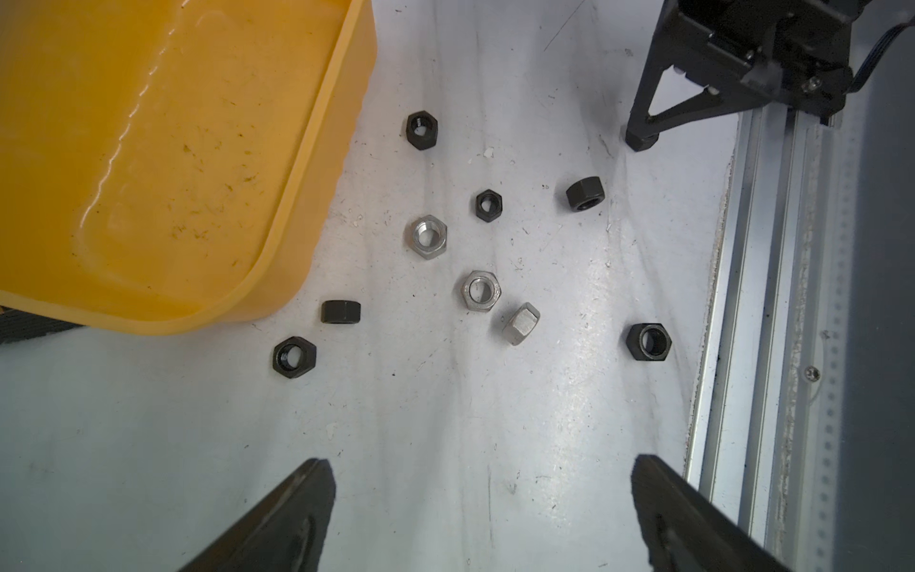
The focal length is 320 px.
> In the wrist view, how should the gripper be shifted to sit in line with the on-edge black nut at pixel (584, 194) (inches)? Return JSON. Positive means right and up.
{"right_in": 3.0, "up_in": 1.7}
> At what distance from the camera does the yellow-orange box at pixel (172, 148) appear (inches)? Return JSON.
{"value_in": 8.1}
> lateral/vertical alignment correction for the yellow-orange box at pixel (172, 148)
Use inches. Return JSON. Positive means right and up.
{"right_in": -7.5, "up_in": 2.7}
